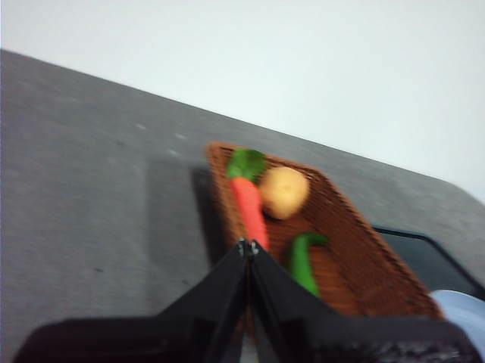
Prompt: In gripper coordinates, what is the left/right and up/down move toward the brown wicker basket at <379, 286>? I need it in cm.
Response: right: 13.6 cm, down: 15.6 cm

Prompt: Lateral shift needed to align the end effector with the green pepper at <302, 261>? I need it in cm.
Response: right: 5.2 cm

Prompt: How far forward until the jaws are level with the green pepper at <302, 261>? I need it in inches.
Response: about 6.6 in

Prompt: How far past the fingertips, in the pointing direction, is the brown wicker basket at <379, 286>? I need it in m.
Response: about 0.183 m

